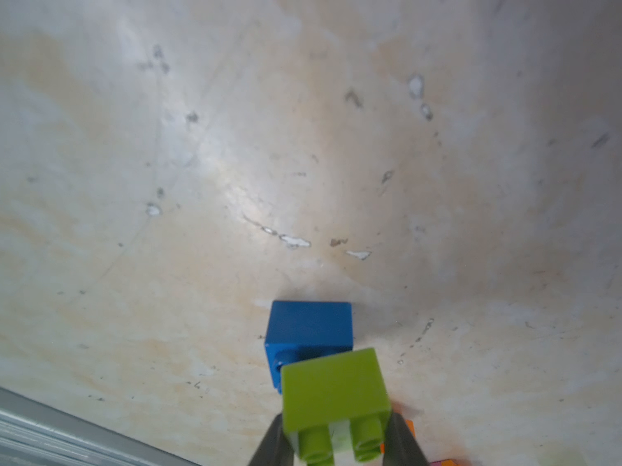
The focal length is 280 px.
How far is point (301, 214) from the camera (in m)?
0.086
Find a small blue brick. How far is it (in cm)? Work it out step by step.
Position in the image: (309, 331)
Endpoints: (265, 346), (352, 346)
Size in pixels = 352 - 265 = 87 px
Actual size ~ 3.1 cm
Depth = focal length * actual size / size in pixels = 280 * 3.1 / 87 = 10.0 cm
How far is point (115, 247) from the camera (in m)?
0.092
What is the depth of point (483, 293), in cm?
11.1
